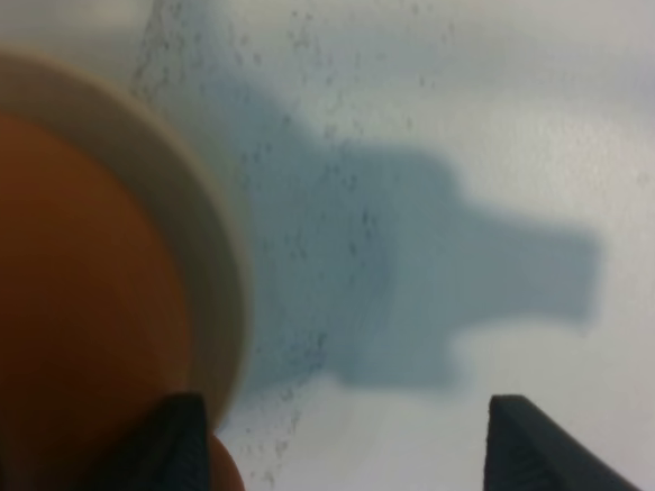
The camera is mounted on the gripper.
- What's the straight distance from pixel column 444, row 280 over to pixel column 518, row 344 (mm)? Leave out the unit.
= 22
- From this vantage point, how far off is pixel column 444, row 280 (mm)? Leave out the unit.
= 149
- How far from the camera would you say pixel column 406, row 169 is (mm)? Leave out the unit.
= 143
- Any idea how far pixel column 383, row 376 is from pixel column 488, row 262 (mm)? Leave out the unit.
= 36
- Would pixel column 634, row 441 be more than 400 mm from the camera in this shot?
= no
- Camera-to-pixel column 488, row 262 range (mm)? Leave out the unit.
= 146
